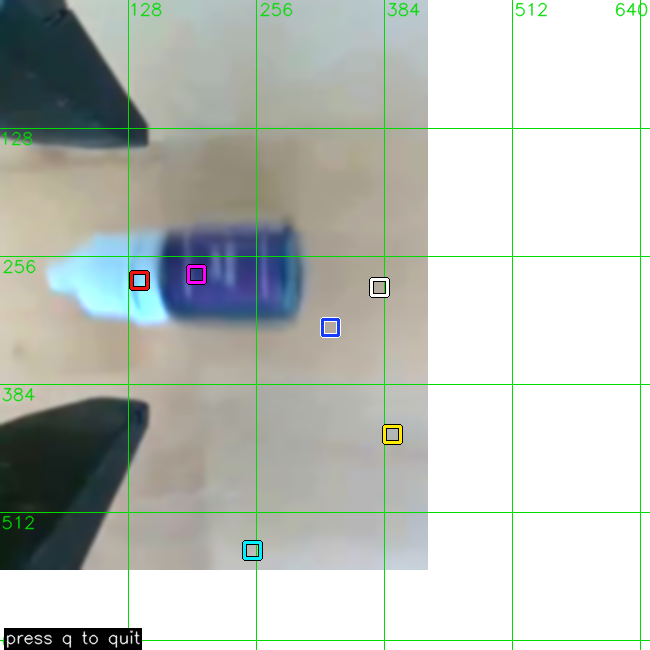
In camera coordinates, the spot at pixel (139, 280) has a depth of 11.1cm.
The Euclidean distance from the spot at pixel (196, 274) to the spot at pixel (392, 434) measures 4.7cm.
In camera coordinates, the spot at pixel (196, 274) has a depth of 10.8cm.
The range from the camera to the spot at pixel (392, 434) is 11.7cm.
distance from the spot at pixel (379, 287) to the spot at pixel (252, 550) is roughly 5.6cm
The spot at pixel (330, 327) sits 11.9cm from the camera.
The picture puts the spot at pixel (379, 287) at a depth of 11.6cm.
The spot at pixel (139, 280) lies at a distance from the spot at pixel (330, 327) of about 3.7cm.
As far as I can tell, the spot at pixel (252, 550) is 12.4cm from the camera.
